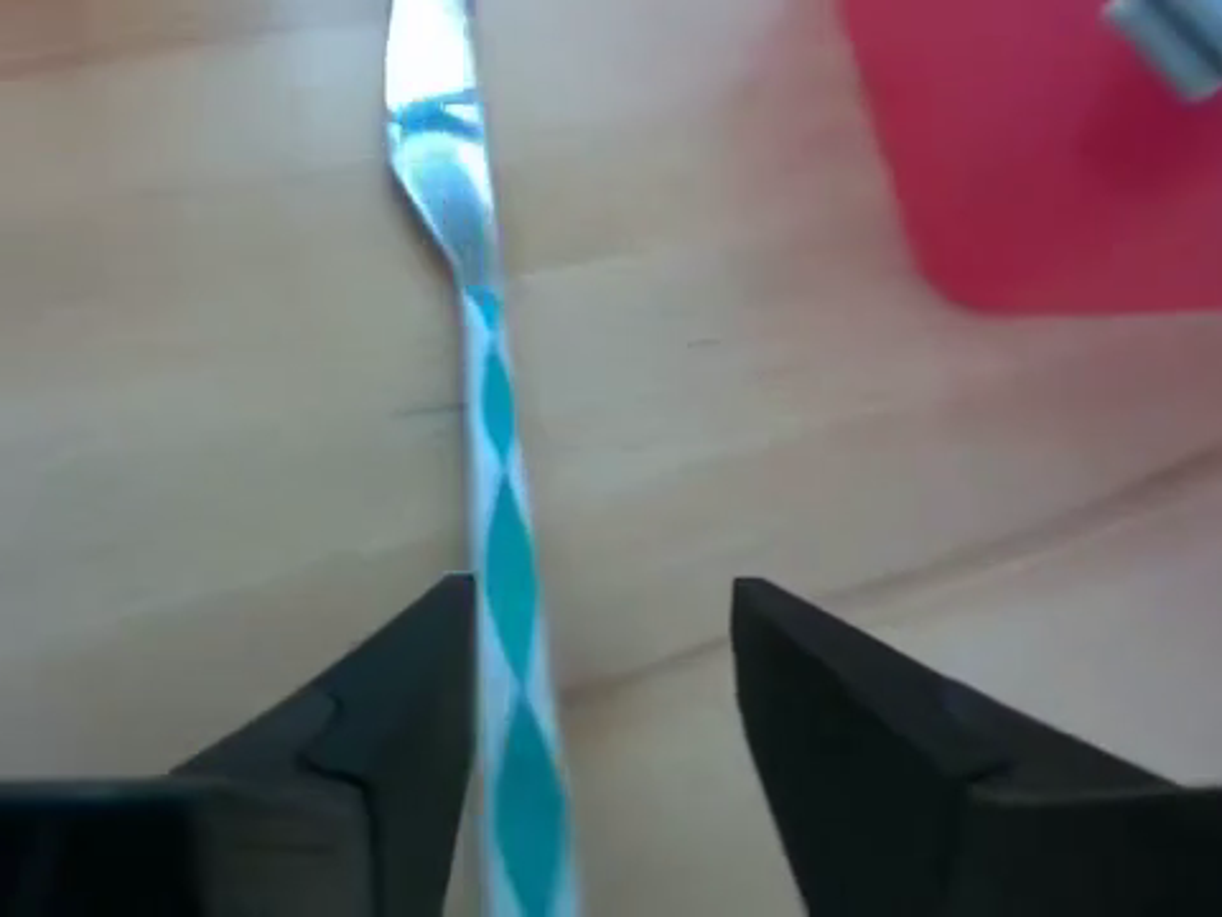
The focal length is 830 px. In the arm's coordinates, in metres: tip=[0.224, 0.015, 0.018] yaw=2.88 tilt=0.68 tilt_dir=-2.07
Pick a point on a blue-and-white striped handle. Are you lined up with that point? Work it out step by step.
Blue-and-white striped handle: at (502, 520)
Where the gripper would land, going straight down: (557, 635)
Error right in the picture ≈ -0.009 m
Error up in the picture ≈ 0.019 m
Picture right, in the arm's axes = (cos(yaw), sin(yaw)) = (cos(2.88), sin(2.88)) = (-0.966, 0.259)
Picture up, in the arm's axes = (-sin(yaw), cos(yaw)) = (-0.259, -0.966)
Move = error right × picture right + error up × picture up = -0.009 × (-0.966, 0.259) + 0.019 × (-0.259, -0.966) = (0.004, -0.021) m
Target = tip + move = (0.224, 0.015) + (0.004, -0.021) = (0.228, -0.006) m
Length of the move = √(0.004² + (-0.021)²) = 0.021 m
Lined up (within 0.02 m)? 0.021 ≥ 0.02, so no
